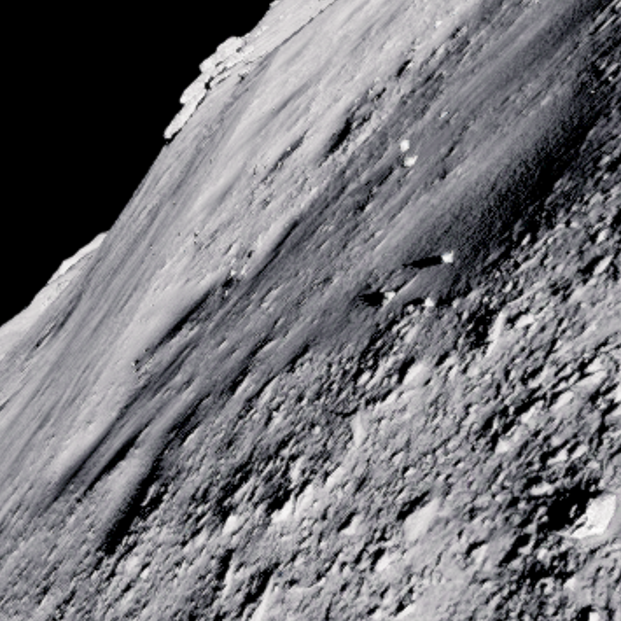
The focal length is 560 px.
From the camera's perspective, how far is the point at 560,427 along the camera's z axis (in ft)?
3.73

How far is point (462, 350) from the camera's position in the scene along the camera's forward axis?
151cm

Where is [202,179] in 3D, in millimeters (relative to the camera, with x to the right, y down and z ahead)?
(-1878, -2161, 9480)

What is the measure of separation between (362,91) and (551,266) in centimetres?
503

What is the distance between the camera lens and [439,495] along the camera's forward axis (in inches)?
48.8

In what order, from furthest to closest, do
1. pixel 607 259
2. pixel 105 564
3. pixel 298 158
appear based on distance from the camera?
1. pixel 298 158
2. pixel 105 564
3. pixel 607 259

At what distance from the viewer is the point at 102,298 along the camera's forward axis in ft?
43.7

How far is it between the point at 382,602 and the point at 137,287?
7.35 metres

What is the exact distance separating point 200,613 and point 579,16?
296cm

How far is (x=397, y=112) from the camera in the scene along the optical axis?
16.2 ft

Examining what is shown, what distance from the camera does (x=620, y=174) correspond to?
155cm

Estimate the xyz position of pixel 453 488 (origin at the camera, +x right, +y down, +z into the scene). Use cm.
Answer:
(30, 39, 122)

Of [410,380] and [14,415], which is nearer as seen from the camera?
[410,380]

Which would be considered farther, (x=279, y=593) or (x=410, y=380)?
(x=410, y=380)

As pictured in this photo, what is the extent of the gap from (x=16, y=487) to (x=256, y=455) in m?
5.62

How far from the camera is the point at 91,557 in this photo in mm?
2680

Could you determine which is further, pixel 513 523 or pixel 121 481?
pixel 121 481

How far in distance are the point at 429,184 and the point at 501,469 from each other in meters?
1.79

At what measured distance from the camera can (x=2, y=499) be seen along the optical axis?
6517mm

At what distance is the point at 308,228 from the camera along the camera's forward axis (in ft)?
14.1

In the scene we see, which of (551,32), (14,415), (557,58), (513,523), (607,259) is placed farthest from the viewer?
(14,415)

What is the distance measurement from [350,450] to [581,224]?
2.62 ft

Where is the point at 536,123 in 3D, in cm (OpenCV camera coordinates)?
(78, -66, 226)
